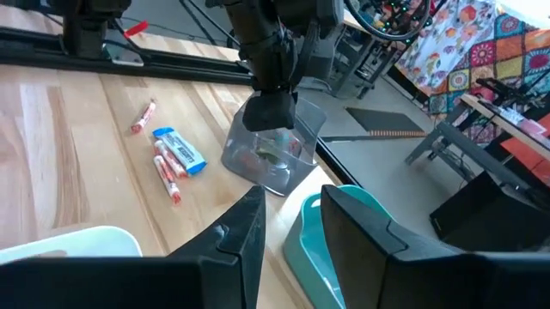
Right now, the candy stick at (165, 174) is 0.287 m from the gripper tips.
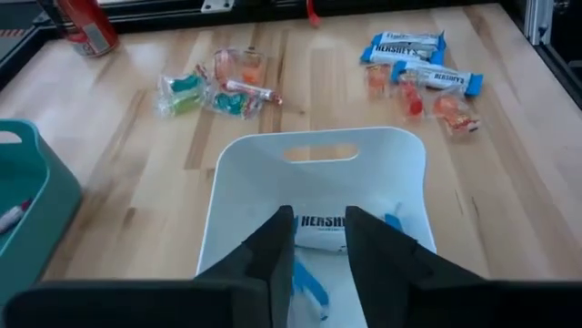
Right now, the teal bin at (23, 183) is 0.352 m from the gripper tips.
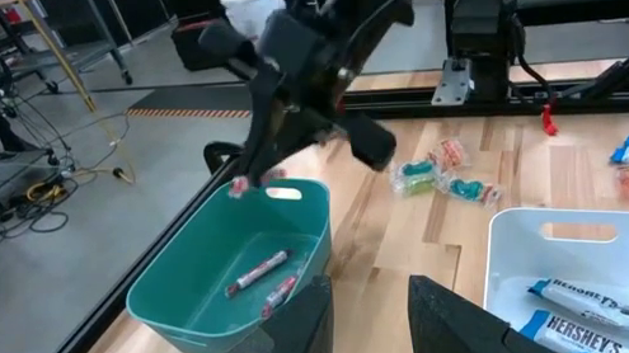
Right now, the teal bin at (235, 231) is 0.409 m from the gripper tips.
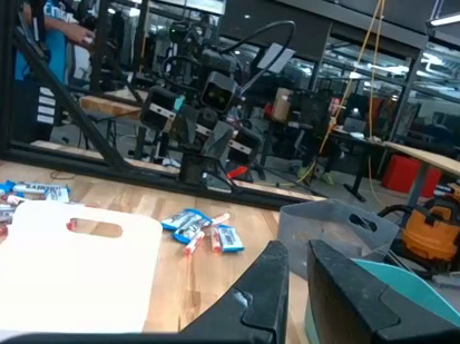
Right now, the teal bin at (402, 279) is 0.371 m from the gripper tips.
